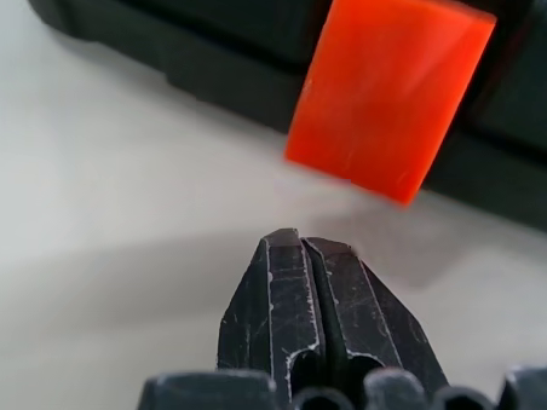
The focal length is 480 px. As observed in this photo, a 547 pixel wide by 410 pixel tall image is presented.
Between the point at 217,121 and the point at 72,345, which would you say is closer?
the point at 72,345

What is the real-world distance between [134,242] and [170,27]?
5.3cm

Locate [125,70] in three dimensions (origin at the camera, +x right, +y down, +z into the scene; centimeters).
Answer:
(-4.4, -4.0, 14.4)

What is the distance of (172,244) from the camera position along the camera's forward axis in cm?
11.4

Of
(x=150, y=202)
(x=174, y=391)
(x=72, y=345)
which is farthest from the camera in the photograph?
(x=150, y=202)

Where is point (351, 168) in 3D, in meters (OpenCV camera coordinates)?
(0.015, -0.007, 0.094)

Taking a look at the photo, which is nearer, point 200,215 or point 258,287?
point 258,287

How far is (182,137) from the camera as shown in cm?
13.1

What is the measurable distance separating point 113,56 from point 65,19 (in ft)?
0.052

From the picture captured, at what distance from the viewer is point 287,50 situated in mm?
109

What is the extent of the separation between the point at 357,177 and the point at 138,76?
81 mm

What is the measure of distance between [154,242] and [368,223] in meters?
0.053

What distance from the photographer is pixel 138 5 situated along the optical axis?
119 mm

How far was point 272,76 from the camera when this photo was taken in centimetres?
11.6

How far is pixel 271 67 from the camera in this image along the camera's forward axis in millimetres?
114

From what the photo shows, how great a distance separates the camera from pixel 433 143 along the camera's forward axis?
0.089 metres

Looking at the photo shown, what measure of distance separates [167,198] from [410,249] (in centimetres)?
6.2

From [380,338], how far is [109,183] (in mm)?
84

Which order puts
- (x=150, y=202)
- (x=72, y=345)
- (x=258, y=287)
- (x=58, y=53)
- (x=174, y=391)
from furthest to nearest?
(x=58, y=53) → (x=150, y=202) → (x=72, y=345) → (x=258, y=287) → (x=174, y=391)

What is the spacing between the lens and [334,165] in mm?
96

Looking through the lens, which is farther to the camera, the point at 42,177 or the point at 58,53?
the point at 58,53

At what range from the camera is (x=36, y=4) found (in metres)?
0.140

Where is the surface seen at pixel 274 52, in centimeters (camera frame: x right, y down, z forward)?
(0.0, -3.5, 11.2)
